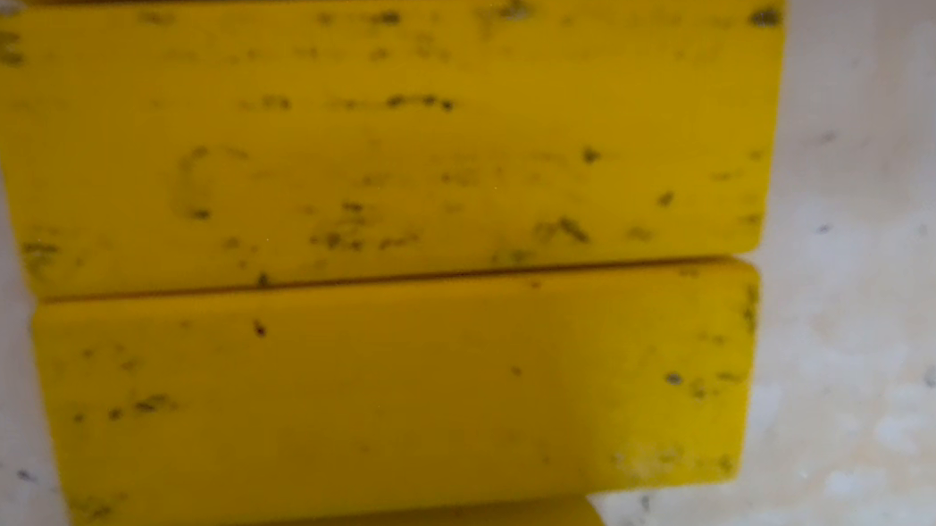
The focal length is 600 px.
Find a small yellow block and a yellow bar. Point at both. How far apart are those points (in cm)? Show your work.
Small yellow block: pixel (276, 404), depth ≈ 7.4 cm
Yellow bar: pixel (234, 144), depth ≈ 6.7 cm
Gap across the image ≈ 2.8 cm
Depth gap = 7.4 − 6.7 = 0.7 cm
Distance = √(gap across the image² + depth gap²) = √(2.8² + 0.7²) = 2.9 cm
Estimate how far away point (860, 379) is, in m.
0.098
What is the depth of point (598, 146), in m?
0.070
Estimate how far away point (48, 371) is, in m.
0.071
